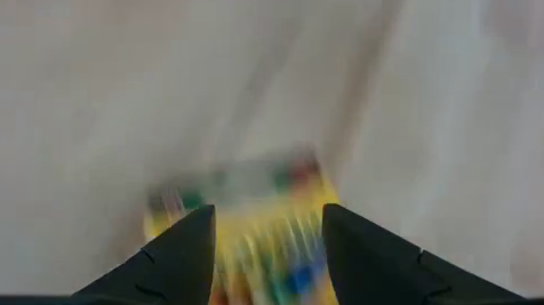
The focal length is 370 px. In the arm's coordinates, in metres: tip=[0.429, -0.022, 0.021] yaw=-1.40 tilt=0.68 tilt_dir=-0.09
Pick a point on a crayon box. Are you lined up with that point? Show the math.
Crayon box: at (253, 247)
Going straight down, the gripper lands at: (255, 226)
Offset right in the image ≈ -0.001 m
Offset up in the image ≈ -0.007 m
Image right, in the arm's axes = (cos(yaw), sin(yaw)) = (cos(-1.40), sin(-1.40)) = (0.170, -0.985)
Image up, in the arm's axes = (-sin(yaw), cos(yaw)) = (0.985, 0.170)
Move = offset right · image right + offset up · image up = -0.001 · (0.170, -0.985) + (-0.007) · (0.985, 0.170) = (-0.007, 0.000) m
Goal = tip + move = (0.429, -0.022) + (-0.007, 0.000) = (0.422, -0.022) m
Length of the move = √((-0.007)² + 0.000²) = 0.007 m
Lined up (within 0.02 m)? 0.007 < 0.02, so yes
